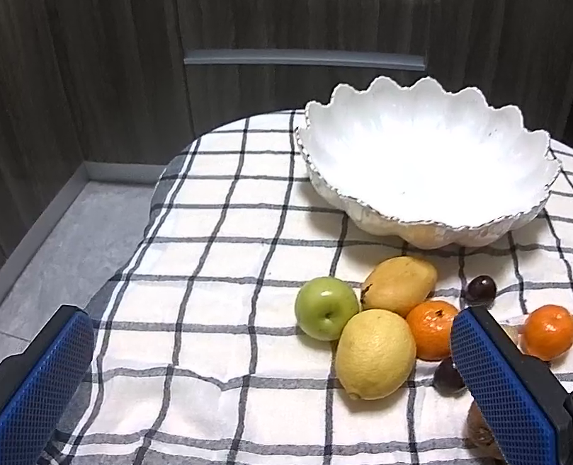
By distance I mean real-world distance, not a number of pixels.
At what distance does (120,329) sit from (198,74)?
0.837 m

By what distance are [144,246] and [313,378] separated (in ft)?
0.702

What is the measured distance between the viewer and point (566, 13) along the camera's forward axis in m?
0.778

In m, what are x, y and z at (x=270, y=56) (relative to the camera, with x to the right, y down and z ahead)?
(-0.036, -0.414, 0.972)

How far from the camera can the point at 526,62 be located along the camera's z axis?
88.5 centimetres

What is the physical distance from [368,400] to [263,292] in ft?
0.431

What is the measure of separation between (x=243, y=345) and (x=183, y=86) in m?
0.885

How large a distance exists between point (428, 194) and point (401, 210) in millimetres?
46

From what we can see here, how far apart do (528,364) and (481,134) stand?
1.604 ft

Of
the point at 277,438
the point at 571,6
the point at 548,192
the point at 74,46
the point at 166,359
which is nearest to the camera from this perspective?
the point at 277,438

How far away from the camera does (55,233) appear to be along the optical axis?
3.759 ft

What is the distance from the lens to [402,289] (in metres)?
0.327

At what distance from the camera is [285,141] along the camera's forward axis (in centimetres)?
55.8

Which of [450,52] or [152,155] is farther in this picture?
[152,155]

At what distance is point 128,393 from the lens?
0.288 metres

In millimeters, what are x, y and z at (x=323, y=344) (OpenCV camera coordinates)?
(29, 87, 330)

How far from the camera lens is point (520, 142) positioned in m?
0.457

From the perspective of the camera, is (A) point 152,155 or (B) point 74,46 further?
(A) point 152,155

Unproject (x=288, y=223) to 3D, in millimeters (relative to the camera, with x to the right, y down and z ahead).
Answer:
(2, -9, 439)

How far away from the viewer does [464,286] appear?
366 mm

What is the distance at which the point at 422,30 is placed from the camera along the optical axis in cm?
88.1

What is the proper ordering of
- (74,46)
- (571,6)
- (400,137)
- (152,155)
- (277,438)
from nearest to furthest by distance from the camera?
(277,438) → (400,137) → (571,6) → (74,46) → (152,155)

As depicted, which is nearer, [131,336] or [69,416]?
[69,416]
